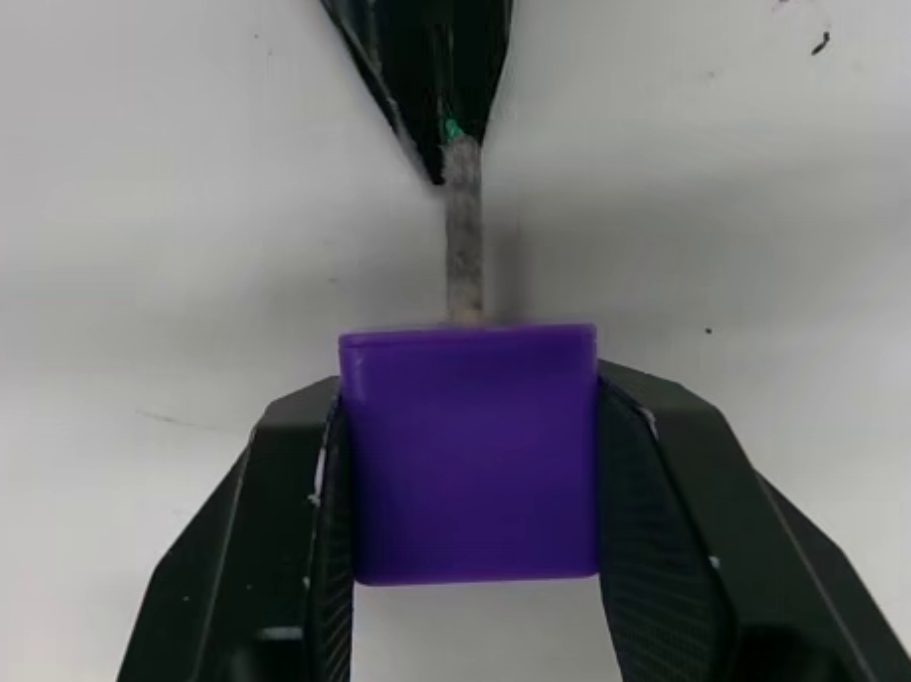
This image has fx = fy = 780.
To fit around the purple block at (470, 452), the fingers should spread 2.6 cm.
